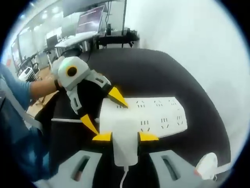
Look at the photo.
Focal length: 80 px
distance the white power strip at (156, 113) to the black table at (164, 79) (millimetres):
211
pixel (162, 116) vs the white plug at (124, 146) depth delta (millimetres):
44
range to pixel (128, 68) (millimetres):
346
